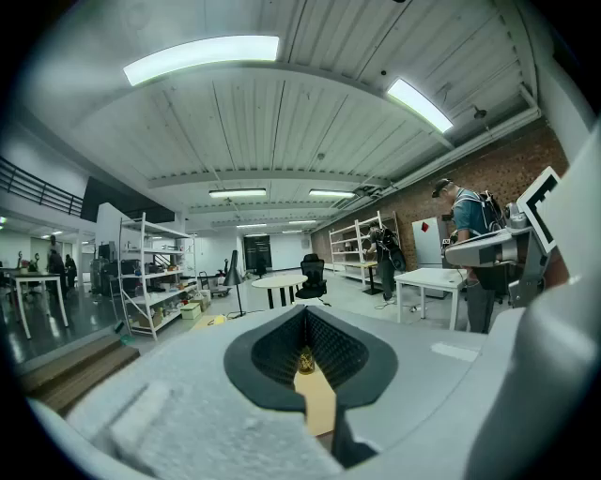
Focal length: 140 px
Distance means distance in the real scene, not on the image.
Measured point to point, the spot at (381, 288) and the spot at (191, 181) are 471 centimetres apart.
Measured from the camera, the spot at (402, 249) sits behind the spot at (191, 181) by 112 centimetres.
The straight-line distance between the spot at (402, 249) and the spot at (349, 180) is 221 centimetres.
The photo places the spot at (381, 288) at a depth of 315 centimetres.
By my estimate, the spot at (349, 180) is 292 centimetres from the camera.
